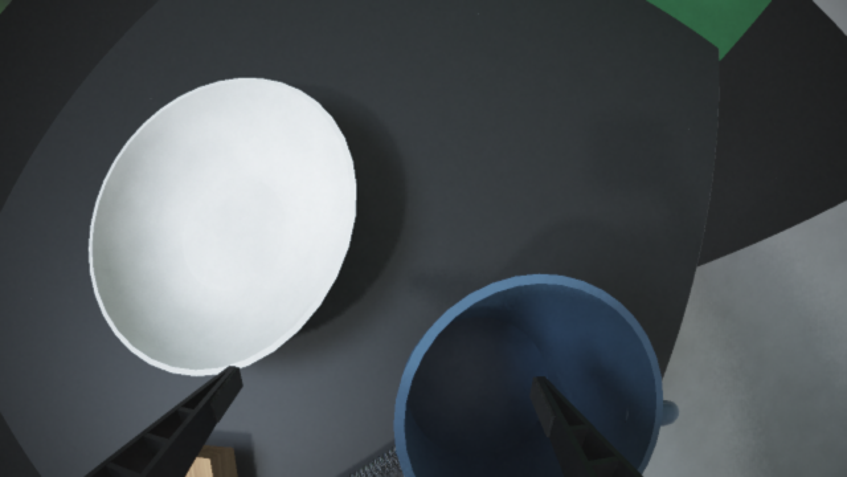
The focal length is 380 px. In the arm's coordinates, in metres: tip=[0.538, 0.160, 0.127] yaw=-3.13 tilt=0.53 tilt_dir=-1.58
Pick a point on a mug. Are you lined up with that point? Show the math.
Mug: pixel (499, 369)
Spot straight below the gripper: (395, 370)
Gap right in the image ≈ 0.060 m
Gap up in the image ≈ 0.001 m
Image right, in the arm's axes = (cos(yaw), sin(yaw)) = (cos(-3.13), sin(-3.13)) = (-1.000, -0.012)
Image up, in the arm's axes = (-sin(yaw), cos(yaw)) = (0.012, -1.000)
Move = gap right × image right + gap up × image up = 0.060 × (-1.000, -0.012) + 0.001 × (0.012, -1.000) = (-0.060, -0.002) m
New position = tip + move = (0.538, 0.160) + (-0.060, -0.002) = (0.478, 0.158) m
Length of the move = √((-0.060)² + (-0.002)²) = 0.060 m
Lined up (within 0.02 m)? 0.060 ≥ 0.02, so no
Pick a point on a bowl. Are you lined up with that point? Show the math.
Bowl: pixel (222, 225)
Spot straight below the gripper: (395, 370)
Gap right in the image ≈ -0.119 m
Gap up in the image ≈ 0.085 m
Image right, in the arm's axes = (cos(yaw), sin(yaw)) = (cos(-3.13), sin(-3.13)) = (-1.000, -0.012)
Image up, in the arm's axes = (-sin(yaw), cos(yaw)) = (0.012, -1.000)
Move = gap right × image right + gap up × image up = -0.119 × (-1.000, -0.012) + 0.085 × (0.012, -1.000) = (0.120, -0.084) m
New position = tip + move = (0.538, 0.160) + (0.120, -0.084) = (0.658, 0.076) m
Length of the move = √(0.120² + (-0.084)²) = 0.146 m
Lined up (within 0.02 m)? 0.146 ≥ 0.02, so no
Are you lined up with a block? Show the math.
Block: pixel (215, 463)
Spot straight below the gripper: (395, 370)
Gap right in the image ≈ -0.102 m
Gap up in the image ≈ -0.062 m
Image right, in the arm's axes = (cos(yaw), sin(yaw)) = (cos(-3.13), sin(-3.13)) = (-1.000, -0.012)
Image up, in the arm's axes = (-sin(yaw), cos(yaw)) = (0.012, -1.000)
Move = gap right × image right + gap up × image up = -0.102 × (-1.000, -0.012) + (-0.062) × (0.012, -1.000) = (0.101, 0.063) m
New position = tip + move = (0.538, 0.160) + (0.101, 0.063) = (0.639, 0.223) m
Length of the move = √(0.101² + 0.063²) = 0.119 m
Lined up (within 0.02 m)? 0.119 ≥ 0.02, so no
